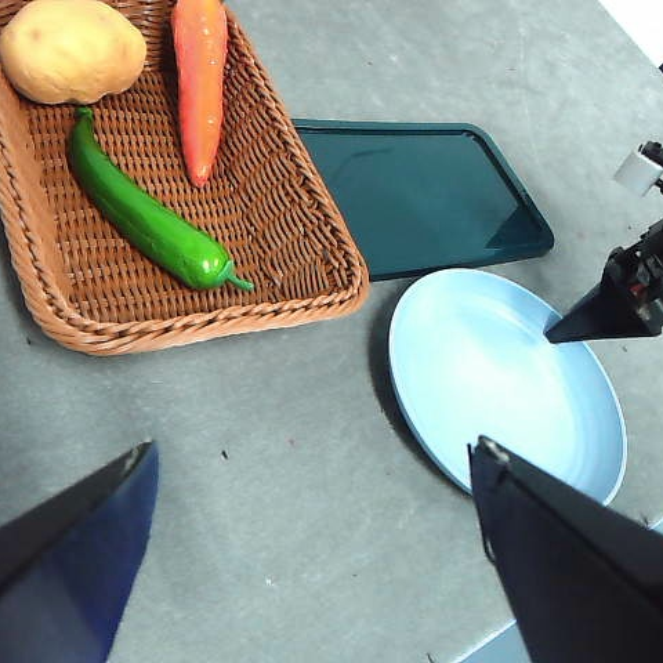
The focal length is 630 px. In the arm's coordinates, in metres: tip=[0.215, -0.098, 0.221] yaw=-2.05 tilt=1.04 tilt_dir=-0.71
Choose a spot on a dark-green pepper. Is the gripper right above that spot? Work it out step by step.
Dark-green pepper: pixel (178, 247)
Going straight down, the gripper lands at: (149, 648)
Error right in the picture: about -0.023 m, after correcting for the viewing angle (in raw pixels, the point is right of the landing spot)
Error up in the picture: about 0.201 m
Picture right, in the arm's axes = (cos(yaw), sin(yaw)) = (cos(-2.05), sin(-2.05)) = (-0.461, -0.887)
Picture up, in the arm's axes = (-sin(yaw), cos(yaw)) = (0.887, -0.461)
Move = error right * picture right + error up * picture up = -0.023 * (-0.461, -0.887) + 0.201 * (0.887, -0.461) = (0.189, -0.072) m
Goal = tip + move = (0.215, -0.098) + (0.189, -0.072) = (0.404, -0.170) m
Length of the move = sqrt(0.189^2 + (-0.072)^2) = 0.202 m
Lined up (within 0.02 m)? 0.202 >= 0.02, so no
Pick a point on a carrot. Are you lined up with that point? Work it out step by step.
Carrot: pixel (198, 21)
Going straight down, the gripper lands at: (149, 648)
Error right in the picture: about -0.040 m, after correcting for the viewing angle (in raw pixels, the point is right of the landing spot)
Error up in the picture: about 0.385 m
Picture right, in the arm's axes = (cos(yaw), sin(yaw)) = (cos(-2.05), sin(-2.05)) = (-0.461, -0.887)
Picture up, in the arm's axes = (-sin(yaw), cos(yaw)) = (0.887, -0.461)
Move = error right * picture right + error up * picture up = -0.040 * (-0.461, -0.887) + 0.385 * (0.887, -0.461) = (0.360, -0.142) m
Goal = tip + move = (0.215, -0.098) + (0.360, -0.142) = (0.575, -0.240) m
Length of the move = sqrt(0.360^2 + (-0.142)^2) = 0.387 m
Lined up (within 0.02 m)? 0.387 >= 0.02, so no
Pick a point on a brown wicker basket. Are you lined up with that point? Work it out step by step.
Brown wicker basket: pixel (95, 296)
Going straight down, the gripper lands at: (149, 648)
Error right in the picture: about -0.062 m
Error up in the picture: about 0.180 m
Picture right, in the arm's axes = (cos(yaw), sin(yaw)) = (cos(-2.05), sin(-2.05)) = (-0.461, -0.887)
Picture up, in the arm's axes = (-sin(yaw), cos(yaw)) = (0.887, -0.461)
Move = error right * picture right + error up * picture up = -0.062 * (-0.461, -0.887) + 0.180 * (0.887, -0.461) = (0.188, -0.028) m
Goal = tip + move = (0.215, -0.098) + (0.188, -0.028) = (0.403, -0.126) m
Length of the move = sqrt(0.188^2 + (-0.028)^2) = 0.190 m
Lined up (within 0.02 m)? 0.190 >= 0.02, so no
